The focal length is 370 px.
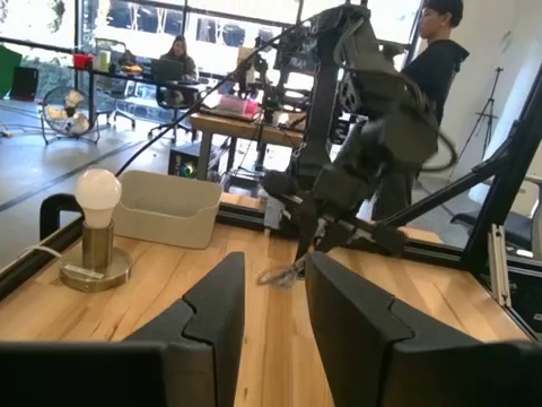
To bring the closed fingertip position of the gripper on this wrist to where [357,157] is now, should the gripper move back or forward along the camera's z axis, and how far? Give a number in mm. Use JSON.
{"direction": "forward", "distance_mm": 337}

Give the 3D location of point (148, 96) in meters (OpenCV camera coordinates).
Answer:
(-1.440, -1.251, 4.194)

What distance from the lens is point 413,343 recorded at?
58 mm

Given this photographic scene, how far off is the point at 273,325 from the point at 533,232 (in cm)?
194.5

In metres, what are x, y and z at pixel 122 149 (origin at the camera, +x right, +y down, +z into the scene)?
(-1.684, -0.608, 4.028)

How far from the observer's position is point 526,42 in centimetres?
418.4

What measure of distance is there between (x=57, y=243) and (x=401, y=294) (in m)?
0.553

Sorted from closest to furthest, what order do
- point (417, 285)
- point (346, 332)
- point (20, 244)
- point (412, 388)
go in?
point (412, 388) → point (346, 332) → point (417, 285) → point (20, 244)

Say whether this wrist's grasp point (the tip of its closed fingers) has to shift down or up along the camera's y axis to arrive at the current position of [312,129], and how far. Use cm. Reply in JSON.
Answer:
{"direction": "up", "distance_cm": 15.6}

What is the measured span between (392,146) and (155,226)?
1.309 feet

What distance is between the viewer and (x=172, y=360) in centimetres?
3.6

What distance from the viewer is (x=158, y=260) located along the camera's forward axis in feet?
1.868

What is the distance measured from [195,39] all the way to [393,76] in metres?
4.293

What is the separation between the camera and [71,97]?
3.801m

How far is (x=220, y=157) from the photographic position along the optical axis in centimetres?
285.1

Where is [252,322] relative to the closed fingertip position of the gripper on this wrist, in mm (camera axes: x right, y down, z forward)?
(-27, 135, 366)

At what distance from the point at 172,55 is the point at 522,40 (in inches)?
150.17

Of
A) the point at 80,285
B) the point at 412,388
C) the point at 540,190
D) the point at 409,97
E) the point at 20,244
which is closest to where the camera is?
the point at 412,388

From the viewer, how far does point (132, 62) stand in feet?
11.659

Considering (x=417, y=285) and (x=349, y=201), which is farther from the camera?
(x=417, y=285)

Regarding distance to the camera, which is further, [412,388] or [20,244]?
[20,244]

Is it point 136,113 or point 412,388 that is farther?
point 136,113

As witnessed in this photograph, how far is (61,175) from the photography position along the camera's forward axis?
3016 millimetres

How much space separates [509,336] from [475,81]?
4826 mm

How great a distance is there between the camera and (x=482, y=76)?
4.537 meters

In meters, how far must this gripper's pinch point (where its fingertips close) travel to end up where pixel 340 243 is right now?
0.353

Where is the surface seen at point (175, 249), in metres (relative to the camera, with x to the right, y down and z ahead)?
(-0.163, 0.078, 0.610)
